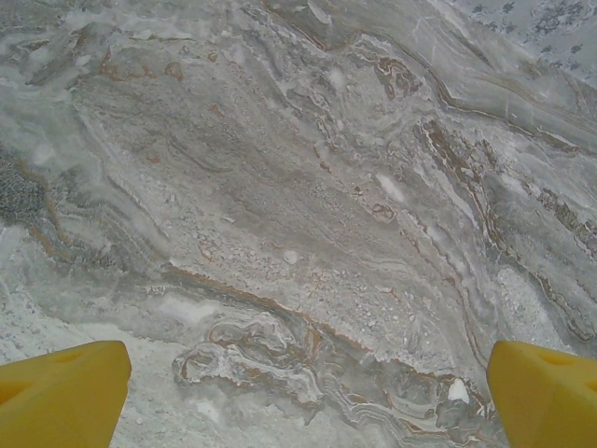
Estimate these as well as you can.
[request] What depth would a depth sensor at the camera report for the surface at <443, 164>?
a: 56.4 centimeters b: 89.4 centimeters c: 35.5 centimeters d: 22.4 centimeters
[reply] c
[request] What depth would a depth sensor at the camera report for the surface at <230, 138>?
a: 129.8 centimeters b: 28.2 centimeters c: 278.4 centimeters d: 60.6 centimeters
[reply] b
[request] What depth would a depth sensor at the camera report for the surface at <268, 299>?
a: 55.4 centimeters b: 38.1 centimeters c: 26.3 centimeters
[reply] c
